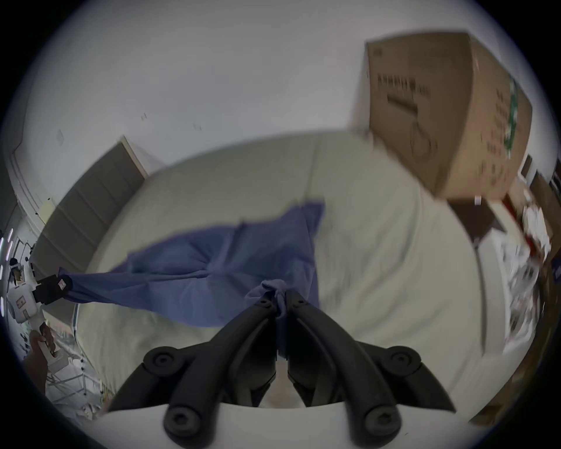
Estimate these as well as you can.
i need the depth for the spot at pixel column 306, row 199
A) 39.9 cm
B) 28.3 cm
A)
Less than 100 cm from the camera: is that where the spot at pixel column 279, row 86 is?
A) No
B) Yes
B)
So how far away from us is the spot at pixel column 150, row 157 in this picture?
A) 85.5 cm
B) 344.7 cm
C) 42.6 cm
D) 171.7 cm
A)
